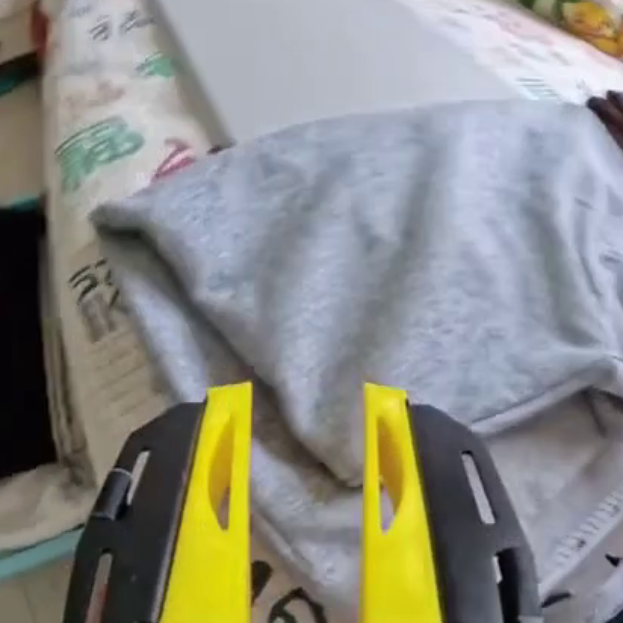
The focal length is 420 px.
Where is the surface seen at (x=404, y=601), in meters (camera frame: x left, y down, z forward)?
(-0.016, 0.048, 0.059)

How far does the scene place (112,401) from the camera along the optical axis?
0.25m

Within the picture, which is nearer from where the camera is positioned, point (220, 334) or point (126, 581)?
point (126, 581)

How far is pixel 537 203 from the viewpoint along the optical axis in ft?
1.17

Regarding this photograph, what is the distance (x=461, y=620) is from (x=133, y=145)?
16.74 inches

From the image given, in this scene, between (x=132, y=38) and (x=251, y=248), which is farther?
(x=132, y=38)

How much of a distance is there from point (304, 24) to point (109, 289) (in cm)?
51.4

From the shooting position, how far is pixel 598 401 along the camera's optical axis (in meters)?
0.26

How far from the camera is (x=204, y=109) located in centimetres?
41.3

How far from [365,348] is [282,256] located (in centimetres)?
8.2

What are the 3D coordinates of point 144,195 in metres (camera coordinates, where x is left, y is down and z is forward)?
(0.121, -0.087, 0.295)

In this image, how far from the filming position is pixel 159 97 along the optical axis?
431mm

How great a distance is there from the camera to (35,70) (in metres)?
1.19

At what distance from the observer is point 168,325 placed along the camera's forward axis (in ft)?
0.81

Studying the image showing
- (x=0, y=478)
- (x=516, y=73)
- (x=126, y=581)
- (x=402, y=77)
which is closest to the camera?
(x=126, y=581)

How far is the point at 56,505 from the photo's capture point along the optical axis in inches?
14.52

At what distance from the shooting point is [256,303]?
9.95 inches

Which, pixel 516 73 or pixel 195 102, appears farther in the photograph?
pixel 516 73

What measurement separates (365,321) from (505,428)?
10.8 cm

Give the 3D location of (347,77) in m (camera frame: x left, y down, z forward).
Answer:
(-0.041, -0.276, 0.466)

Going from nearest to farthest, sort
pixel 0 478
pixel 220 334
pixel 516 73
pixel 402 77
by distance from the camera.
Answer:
pixel 220 334
pixel 0 478
pixel 402 77
pixel 516 73

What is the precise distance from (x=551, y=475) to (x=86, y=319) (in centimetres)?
32.8

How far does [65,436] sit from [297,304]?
0.35 meters
